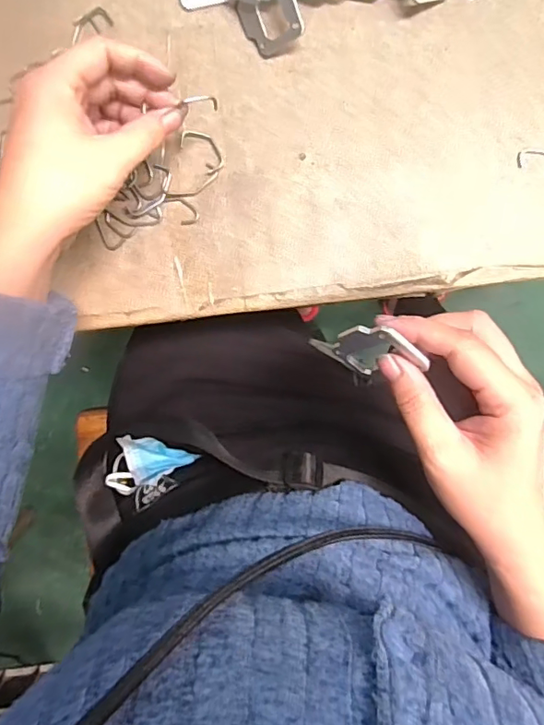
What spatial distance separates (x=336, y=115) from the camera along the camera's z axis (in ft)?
1.102

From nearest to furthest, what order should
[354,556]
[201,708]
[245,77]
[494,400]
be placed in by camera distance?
1. [201,708]
2. [494,400]
3. [354,556]
4. [245,77]

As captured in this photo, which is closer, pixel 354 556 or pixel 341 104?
pixel 354 556

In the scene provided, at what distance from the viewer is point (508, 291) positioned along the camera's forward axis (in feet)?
3.816

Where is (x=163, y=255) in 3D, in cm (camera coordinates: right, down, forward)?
(-7.3, -7.3, 35.0)

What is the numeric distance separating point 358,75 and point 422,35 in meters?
0.050

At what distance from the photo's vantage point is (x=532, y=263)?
34.8 cm

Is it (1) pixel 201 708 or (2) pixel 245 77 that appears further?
(2) pixel 245 77

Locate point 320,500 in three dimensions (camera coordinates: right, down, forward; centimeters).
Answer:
(2.8, 7.9, 32.1)

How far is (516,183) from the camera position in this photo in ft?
1.118

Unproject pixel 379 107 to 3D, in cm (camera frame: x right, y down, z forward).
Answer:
(7.2, -17.0, 33.4)

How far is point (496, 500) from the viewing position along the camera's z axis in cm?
25.3

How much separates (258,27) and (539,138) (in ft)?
0.659

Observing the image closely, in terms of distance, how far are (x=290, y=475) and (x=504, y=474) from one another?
13.3 cm

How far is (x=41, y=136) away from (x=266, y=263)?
155 mm

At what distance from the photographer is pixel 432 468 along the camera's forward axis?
0.259m

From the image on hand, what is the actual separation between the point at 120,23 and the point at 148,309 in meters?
0.192

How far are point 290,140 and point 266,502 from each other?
9.07 inches

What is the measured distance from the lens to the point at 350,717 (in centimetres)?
18.0

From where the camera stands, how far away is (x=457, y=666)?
0.206m

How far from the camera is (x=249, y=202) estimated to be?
345mm

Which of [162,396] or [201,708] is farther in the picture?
[162,396]

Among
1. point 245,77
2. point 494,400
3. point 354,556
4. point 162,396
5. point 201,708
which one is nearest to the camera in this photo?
point 201,708
